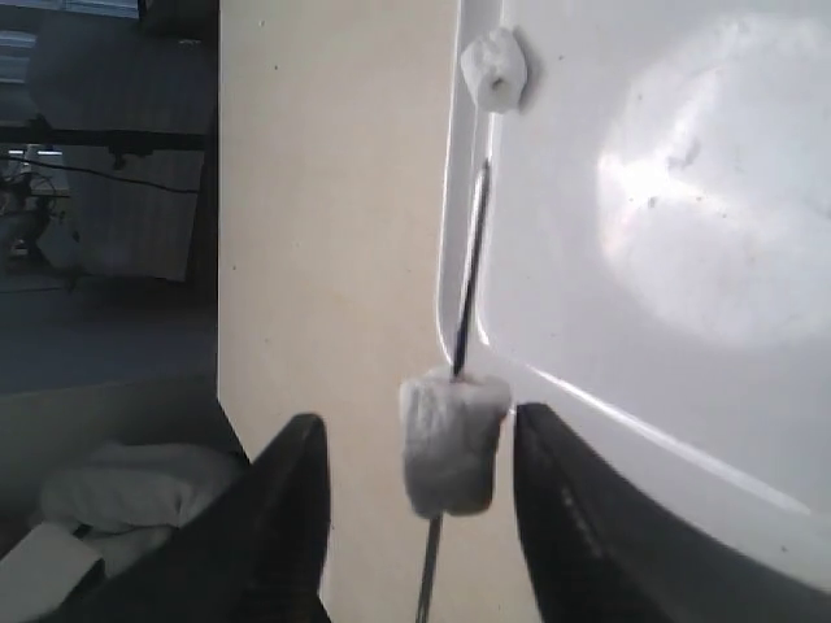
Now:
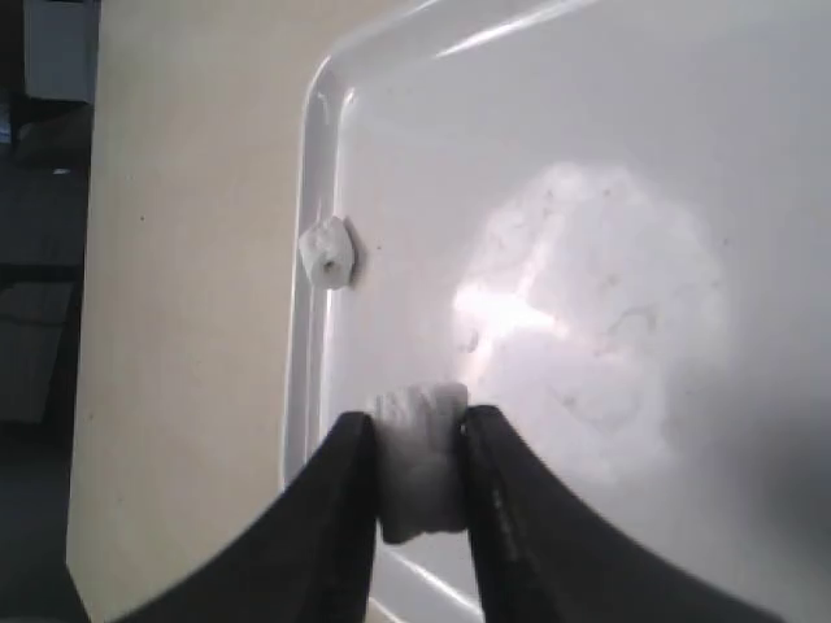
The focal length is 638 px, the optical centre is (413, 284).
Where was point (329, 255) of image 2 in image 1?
[498, 70]
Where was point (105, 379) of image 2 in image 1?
[247, 233]
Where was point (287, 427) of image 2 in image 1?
[443, 263]
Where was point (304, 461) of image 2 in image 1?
[460, 298]
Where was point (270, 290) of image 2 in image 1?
[421, 125]
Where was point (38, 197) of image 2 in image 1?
[167, 66]
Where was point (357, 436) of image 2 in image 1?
on the gripper
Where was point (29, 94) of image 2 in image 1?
out of view
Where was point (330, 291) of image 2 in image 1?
[495, 115]
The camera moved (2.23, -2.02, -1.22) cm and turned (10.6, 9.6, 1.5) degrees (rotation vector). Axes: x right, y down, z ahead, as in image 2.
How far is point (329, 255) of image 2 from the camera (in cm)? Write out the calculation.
Same point in image 1: (498, 70)
Lens distortion: small
Corrected for the turn = (498, 70) rotated by (-10.6, -9.6, -1.5) degrees = (385, 196)
Disparity in y = 196 − 255 = -59 px
Pixels from centre = 196 − 284 = -88 px
Depth = (focal length × move down − pixels from centre × move ahead) / disparity = (638 × (-2.02) − (-88) × (-1.22)) / (-59) = (-1288.76 − 107.36) / (-59) = -1396.12 / (-59) = 23.7 cm
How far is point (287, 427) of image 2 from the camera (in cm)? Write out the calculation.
Same point in image 1: (443, 263)
Lens distortion: small
Corrected for the turn = (443, 263) rotated by (-10.6, -9.6, -1.5) degrees = (336, 383)
Disparity in x = 336 − 287 = 49 px
Pixels from centre = 336 − 413 = -77 px
Depth = (focal length × move right − pixels from centre × move ahead) / disparity = (638 × 2.23 − (-77) × (-1.22)) / 49 = (1422.74 − 93.94) / 49 = 1328.8 / 49 = 27.1 cm
